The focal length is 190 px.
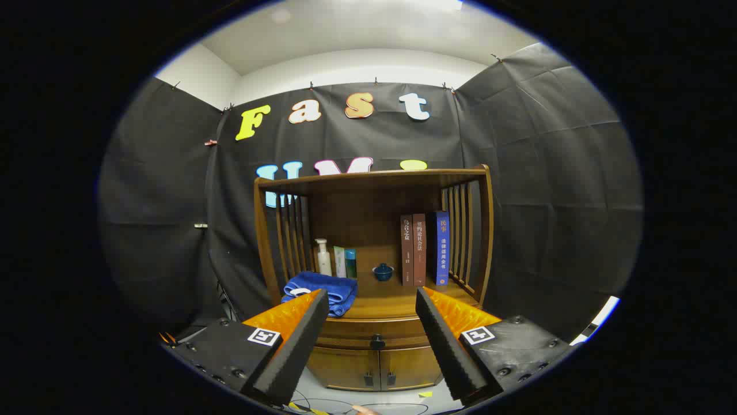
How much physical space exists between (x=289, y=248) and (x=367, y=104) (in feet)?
4.177

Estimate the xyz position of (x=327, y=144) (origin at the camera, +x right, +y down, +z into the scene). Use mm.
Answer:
(-299, -538, 1147)

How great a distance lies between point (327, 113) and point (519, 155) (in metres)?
1.305

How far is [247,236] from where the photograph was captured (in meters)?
1.064

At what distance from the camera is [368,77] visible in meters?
1.225

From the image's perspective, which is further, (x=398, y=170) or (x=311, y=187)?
(x=311, y=187)

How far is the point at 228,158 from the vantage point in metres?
1.055

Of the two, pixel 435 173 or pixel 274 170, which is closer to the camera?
pixel 435 173

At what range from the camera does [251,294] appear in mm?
1062

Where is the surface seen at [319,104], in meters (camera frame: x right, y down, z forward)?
(-0.409, -0.971, 1.158)

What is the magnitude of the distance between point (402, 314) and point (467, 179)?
17.73 inches

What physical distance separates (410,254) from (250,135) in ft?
4.766

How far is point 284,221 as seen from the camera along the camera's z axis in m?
0.543

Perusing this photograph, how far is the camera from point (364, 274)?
719 millimetres

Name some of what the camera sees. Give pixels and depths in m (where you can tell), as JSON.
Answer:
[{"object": "white pump bottle", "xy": [323, 257], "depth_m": 0.632}, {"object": "small dark blue lidded cup", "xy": [382, 272], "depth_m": 0.622}, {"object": "slatted side rail", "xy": [463, 237], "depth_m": 0.532}, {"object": "folded blue towel", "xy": [338, 289], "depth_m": 0.464}, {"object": "cabinet", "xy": [374, 357]}, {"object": "countertop", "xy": [391, 300], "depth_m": 0.492}]

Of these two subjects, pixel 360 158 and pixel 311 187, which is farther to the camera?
pixel 360 158

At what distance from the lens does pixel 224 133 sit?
3.451 ft

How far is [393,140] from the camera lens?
1.175 metres
